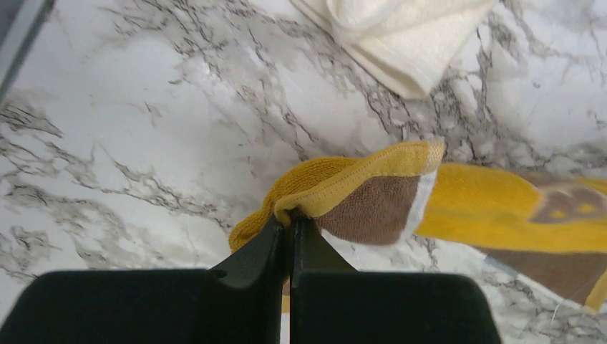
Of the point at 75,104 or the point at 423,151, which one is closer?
the point at 423,151

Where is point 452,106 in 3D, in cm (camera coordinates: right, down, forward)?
(12.8, -6.1, 27.1)

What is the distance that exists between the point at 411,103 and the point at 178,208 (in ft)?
0.69

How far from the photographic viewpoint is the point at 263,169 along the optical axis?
0.25 m

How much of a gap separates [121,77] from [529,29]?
0.34m

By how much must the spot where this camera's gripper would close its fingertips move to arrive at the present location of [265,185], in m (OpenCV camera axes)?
(-0.026, -0.011, 0.107)

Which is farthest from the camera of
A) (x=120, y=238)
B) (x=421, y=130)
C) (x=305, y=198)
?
(x=421, y=130)

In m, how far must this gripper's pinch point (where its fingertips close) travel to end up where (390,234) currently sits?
0.05

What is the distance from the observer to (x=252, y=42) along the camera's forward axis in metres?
0.23

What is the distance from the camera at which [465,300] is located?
0.03m

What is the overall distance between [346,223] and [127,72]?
195mm

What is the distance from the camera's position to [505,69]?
0.895 feet

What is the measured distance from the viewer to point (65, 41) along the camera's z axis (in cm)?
21.5

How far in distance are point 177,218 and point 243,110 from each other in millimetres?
102

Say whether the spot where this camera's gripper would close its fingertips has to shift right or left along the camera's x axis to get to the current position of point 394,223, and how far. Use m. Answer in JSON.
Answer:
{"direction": "right", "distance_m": 0.051}

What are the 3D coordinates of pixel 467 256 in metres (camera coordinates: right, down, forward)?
(0.157, 0.079, 0.302)

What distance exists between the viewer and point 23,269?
0.780ft

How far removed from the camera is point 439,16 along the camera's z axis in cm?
25.4

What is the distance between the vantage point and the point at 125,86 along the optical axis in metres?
0.23

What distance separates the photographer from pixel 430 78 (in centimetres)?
25.1

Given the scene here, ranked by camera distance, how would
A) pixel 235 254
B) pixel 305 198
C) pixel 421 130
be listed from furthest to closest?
1. pixel 421 130
2. pixel 305 198
3. pixel 235 254

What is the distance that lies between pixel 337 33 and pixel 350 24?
12 millimetres

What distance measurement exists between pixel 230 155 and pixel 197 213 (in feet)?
0.18

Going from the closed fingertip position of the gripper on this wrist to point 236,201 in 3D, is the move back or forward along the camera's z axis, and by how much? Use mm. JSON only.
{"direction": "forward", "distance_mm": 106}

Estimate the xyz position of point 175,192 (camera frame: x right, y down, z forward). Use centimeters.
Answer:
(-10.4, 1.3, 24.6)

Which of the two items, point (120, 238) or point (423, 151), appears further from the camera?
point (120, 238)

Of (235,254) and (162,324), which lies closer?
(162,324)
